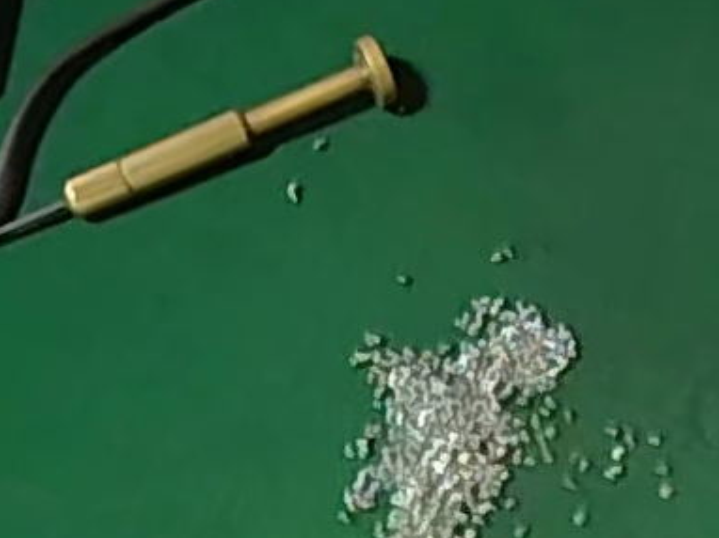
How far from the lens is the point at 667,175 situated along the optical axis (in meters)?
0.27

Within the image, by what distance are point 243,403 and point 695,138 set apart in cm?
11.4

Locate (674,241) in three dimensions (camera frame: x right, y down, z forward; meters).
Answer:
(0.067, -0.006, 0.265)

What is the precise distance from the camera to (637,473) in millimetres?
245

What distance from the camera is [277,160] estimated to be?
0.899ft

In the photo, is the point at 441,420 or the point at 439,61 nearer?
the point at 441,420

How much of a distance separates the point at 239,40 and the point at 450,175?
0.188 ft

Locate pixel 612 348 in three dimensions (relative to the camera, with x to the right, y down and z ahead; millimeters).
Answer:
(51, 16, 255)

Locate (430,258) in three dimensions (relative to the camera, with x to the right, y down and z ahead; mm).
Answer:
(15, -2, 265)

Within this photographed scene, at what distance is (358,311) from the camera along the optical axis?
0.26m

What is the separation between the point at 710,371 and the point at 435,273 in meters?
0.06

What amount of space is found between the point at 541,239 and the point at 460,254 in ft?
0.06

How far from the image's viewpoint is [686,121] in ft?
0.90

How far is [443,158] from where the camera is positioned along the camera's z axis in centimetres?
27.4

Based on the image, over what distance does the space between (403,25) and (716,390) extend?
0.11m

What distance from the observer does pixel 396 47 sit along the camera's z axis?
28.3 cm

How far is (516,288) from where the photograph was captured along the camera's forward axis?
26.0cm

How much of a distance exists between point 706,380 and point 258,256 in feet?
0.31

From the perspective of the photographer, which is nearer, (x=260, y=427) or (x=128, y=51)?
(x=260, y=427)

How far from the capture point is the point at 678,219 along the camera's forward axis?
267 millimetres

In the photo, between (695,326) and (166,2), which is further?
(166,2)
